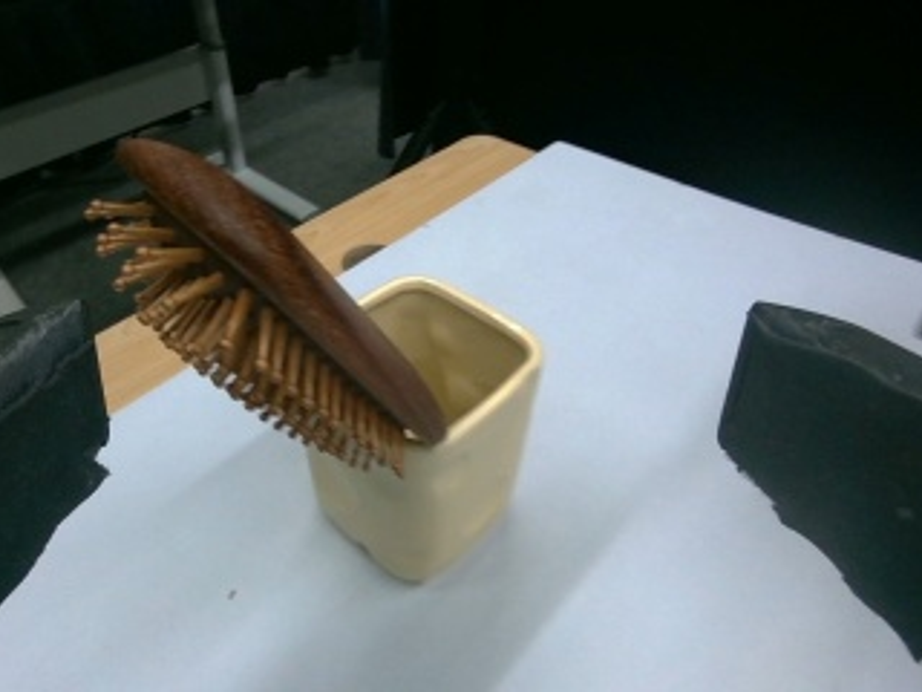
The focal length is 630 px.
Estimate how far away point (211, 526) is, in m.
0.32
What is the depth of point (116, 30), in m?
1.58
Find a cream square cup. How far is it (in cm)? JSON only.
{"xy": [416, 517], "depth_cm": 24.6}
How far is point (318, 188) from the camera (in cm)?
176.5
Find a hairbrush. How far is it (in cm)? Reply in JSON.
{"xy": [260, 344], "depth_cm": 15.8}
